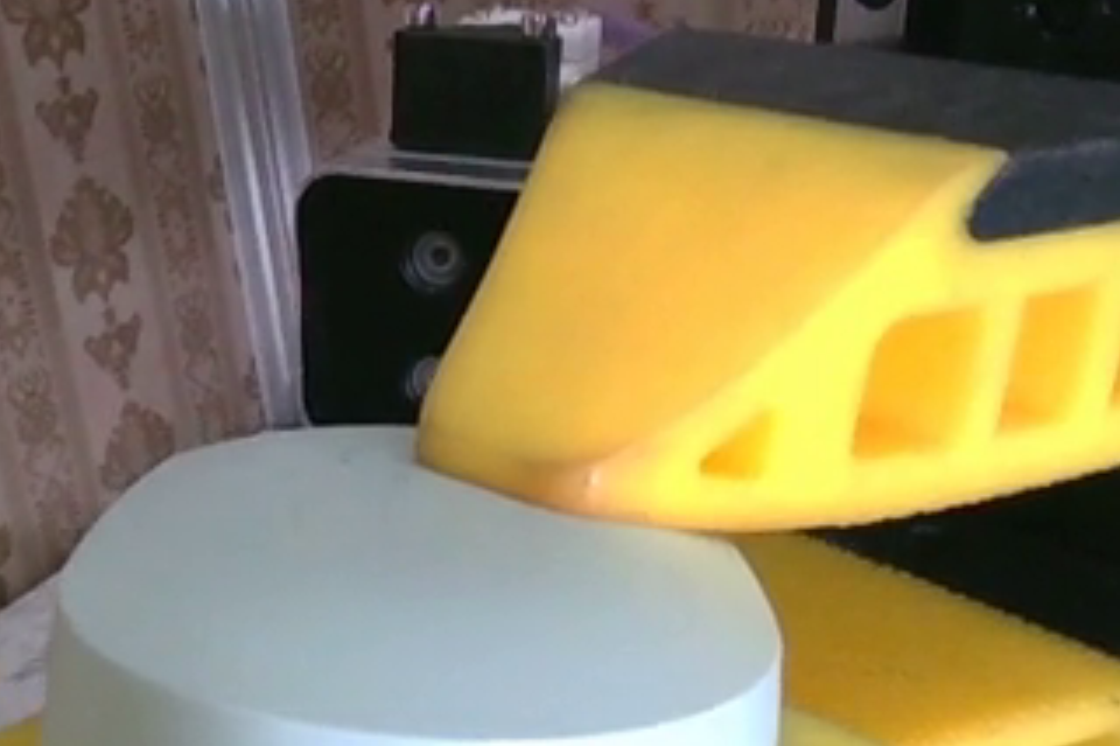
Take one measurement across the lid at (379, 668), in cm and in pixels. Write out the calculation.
Physical size ≈ 3.6 cm
Opposite edges: (58, 628), (773, 718)
Size in pixels = √((773 − 58)² + (718 − 628)²) = 721 px
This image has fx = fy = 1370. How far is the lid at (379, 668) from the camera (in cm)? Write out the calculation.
Depth = focal length × physical size ÷ size in pixels = 1370 × 3.6 ÷ 721 = 6.8 cm
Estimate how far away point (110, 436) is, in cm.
79.3
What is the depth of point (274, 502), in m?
0.085
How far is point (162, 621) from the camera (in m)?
0.069
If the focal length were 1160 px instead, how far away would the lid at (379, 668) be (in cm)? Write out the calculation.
Depth = focal length × physical size ÷ size in pixels = 1160 × 3.6 ÷ 721 = 5.8 cm
